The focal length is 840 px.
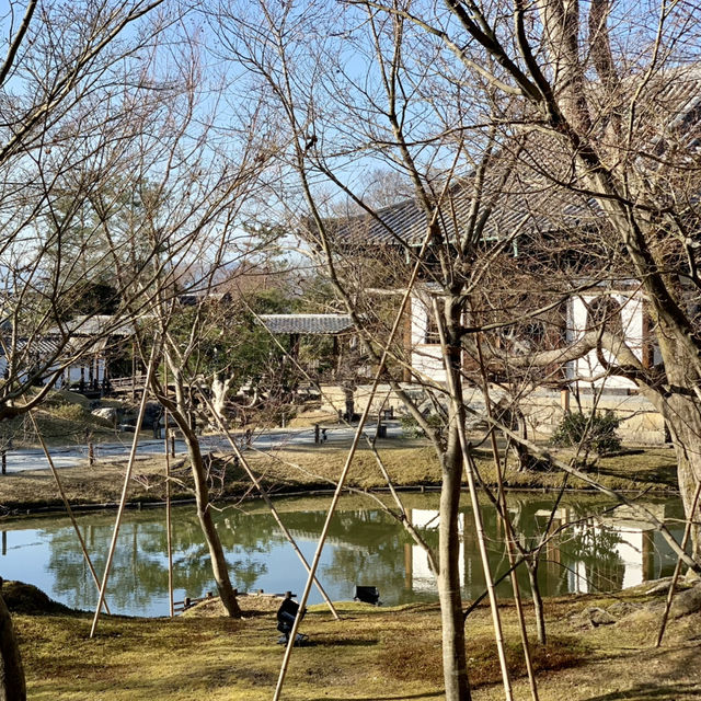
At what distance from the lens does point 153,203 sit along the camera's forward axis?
5.02 meters

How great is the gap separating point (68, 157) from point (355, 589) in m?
6.04

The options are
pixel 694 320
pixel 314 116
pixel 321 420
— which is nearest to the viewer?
pixel 314 116

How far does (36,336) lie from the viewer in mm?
4359

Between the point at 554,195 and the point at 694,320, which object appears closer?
the point at 554,195

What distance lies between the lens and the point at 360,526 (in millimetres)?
13109

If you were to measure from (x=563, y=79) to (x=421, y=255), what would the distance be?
1.09 meters

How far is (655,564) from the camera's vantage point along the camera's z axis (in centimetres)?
1025

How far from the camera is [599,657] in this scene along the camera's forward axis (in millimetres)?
5148

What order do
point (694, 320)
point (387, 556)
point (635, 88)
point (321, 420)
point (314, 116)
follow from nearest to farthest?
point (635, 88) → point (314, 116) → point (694, 320) → point (387, 556) → point (321, 420)

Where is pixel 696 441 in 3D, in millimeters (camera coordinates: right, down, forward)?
(2269, 600, 5508)

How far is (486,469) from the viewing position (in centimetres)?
1538

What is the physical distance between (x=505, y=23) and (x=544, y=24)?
39 cm

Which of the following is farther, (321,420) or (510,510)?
(321,420)

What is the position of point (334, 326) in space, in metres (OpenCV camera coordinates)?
(-0.39, -0.58, 20.77)

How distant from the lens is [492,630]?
19.4 ft

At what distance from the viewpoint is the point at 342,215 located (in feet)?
27.6

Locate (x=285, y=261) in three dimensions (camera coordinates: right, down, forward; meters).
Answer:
(-1.19, -1.63, 15.34)

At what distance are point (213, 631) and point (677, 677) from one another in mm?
3425

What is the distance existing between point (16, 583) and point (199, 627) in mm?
1748

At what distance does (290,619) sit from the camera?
5.61m

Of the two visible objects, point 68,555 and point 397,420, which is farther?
point 397,420

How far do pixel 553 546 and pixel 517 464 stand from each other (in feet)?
32.8
